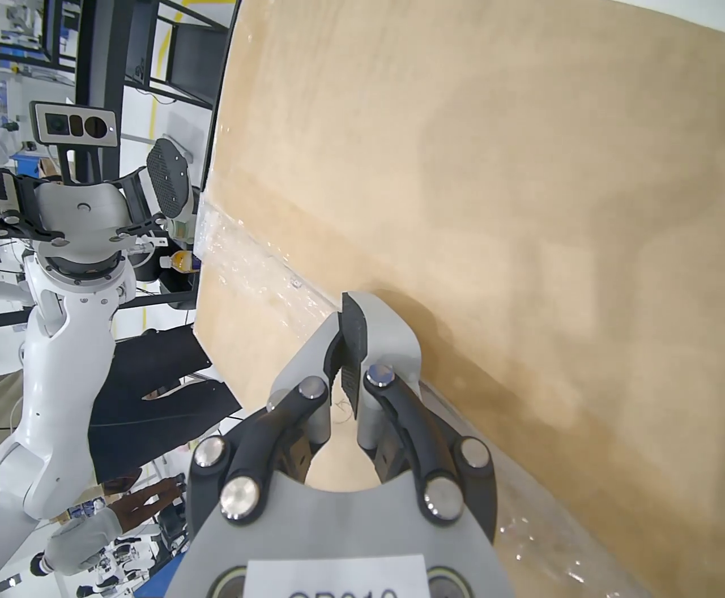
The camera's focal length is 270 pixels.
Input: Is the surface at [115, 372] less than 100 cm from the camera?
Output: yep
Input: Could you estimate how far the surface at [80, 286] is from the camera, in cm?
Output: 25.4 cm
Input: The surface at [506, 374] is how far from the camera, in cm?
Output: 9.6 cm
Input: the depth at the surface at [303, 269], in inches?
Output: 6.3 in
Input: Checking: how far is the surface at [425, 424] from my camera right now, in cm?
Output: 6.7 cm
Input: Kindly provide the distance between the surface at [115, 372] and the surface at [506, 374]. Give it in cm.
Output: 79.7 cm
